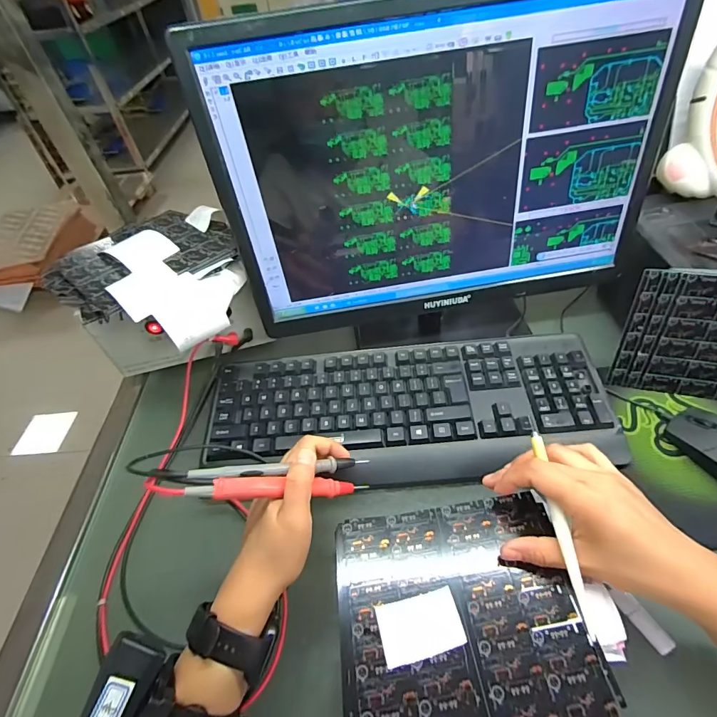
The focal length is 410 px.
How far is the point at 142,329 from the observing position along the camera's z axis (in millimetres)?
495

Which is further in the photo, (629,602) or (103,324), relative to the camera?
(103,324)

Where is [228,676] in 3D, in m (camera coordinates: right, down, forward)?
(-0.085, 0.210, 0.274)

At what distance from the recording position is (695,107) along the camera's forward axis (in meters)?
0.440

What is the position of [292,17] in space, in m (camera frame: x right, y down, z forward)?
(-0.050, -0.265, 0.315)

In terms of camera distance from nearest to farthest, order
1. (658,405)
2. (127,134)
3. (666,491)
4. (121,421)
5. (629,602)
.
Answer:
(629,602)
(666,491)
(658,405)
(121,421)
(127,134)

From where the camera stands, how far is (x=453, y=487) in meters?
0.414

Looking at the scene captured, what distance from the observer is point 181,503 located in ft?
1.407

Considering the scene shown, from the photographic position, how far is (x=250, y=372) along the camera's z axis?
48.9 cm

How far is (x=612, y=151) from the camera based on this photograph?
15.75 inches

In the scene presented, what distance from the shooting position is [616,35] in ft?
1.111

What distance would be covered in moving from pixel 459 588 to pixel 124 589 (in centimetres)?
29.6

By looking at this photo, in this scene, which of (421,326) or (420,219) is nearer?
(420,219)

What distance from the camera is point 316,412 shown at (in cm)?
44.9

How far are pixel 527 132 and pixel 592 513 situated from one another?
1.110ft

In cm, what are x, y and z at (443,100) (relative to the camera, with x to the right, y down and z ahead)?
(7.7, -23.0, 35.8)

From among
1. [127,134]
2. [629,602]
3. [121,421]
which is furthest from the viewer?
[127,134]

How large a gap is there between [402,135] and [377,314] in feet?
0.733

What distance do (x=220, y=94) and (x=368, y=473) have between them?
1.202 feet

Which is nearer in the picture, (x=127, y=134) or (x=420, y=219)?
(x=420, y=219)

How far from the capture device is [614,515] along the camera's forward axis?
0.889 ft

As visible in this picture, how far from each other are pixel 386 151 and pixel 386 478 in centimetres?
31.8

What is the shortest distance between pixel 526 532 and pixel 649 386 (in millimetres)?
264
